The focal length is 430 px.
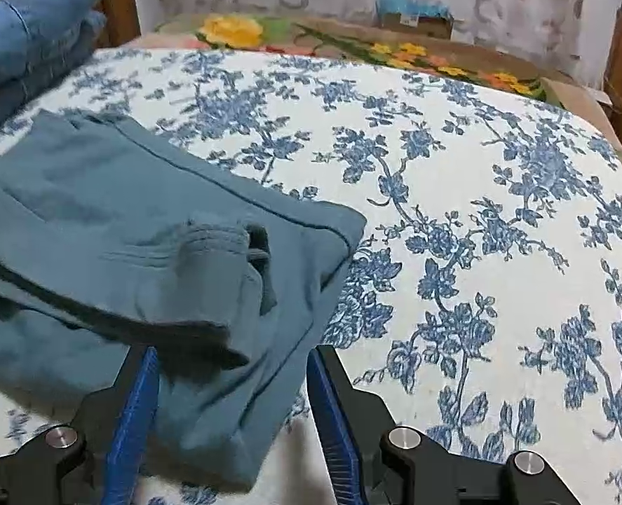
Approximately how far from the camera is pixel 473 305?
0.185 m

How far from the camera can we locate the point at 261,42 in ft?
3.836

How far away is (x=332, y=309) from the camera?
0.177 m

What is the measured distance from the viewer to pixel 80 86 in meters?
0.342

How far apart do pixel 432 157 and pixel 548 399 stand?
0.523 ft

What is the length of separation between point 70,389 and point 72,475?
0.079m

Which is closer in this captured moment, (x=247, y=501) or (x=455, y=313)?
(x=247, y=501)

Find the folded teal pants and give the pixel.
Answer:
(123, 246)

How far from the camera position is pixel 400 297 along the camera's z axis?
0.611ft

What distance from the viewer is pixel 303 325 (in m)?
0.165

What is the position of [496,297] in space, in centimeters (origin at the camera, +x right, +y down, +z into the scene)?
(8.3, 1.9, 18.8)

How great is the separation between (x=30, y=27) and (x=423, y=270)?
0.353 m

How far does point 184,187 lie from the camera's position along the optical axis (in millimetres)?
220

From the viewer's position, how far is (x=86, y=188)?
213 millimetres

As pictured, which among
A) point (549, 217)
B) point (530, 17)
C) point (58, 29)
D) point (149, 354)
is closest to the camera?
point (149, 354)

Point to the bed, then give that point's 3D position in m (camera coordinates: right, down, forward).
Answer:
(480, 204), at (0.094, -0.026, 0.235)

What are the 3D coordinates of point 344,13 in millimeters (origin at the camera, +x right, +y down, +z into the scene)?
(198, -1099, 1886)

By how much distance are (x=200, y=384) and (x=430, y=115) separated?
0.248 metres

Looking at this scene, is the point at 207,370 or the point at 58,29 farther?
the point at 58,29
